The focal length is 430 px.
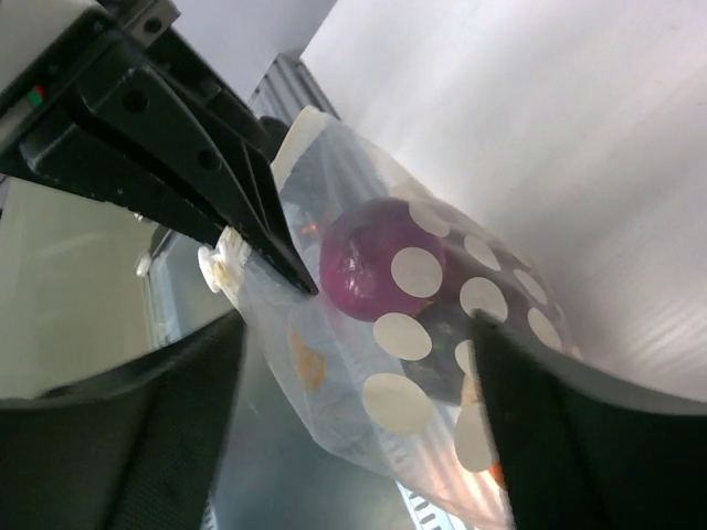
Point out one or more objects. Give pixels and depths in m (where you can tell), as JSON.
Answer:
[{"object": "slider", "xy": [222, 266], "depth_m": 0.191}, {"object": "bag", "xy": [442, 377], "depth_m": 0.231}, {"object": "purple-red ball", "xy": [370, 271]}]

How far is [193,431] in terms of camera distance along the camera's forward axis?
106 mm

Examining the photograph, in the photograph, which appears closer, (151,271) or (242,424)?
(242,424)

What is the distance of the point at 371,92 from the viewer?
1.797 ft

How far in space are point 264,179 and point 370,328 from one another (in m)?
0.094

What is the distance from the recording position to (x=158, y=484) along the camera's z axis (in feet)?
0.289

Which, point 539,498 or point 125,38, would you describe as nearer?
point 539,498

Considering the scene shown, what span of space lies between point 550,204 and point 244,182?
0.271 m

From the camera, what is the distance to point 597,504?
0.073 meters

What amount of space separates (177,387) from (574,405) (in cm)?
8.3

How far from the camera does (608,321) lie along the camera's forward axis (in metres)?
0.319

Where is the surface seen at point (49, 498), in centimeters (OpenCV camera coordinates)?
(-4.5, 3.3, 6.2)

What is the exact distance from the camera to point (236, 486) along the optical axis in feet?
1.982

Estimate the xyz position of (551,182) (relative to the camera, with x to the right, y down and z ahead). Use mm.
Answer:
(165, -73, 367)

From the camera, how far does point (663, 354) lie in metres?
0.292

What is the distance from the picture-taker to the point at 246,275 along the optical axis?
0.195m

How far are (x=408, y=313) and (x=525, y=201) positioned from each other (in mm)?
203

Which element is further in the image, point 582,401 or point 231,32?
point 231,32
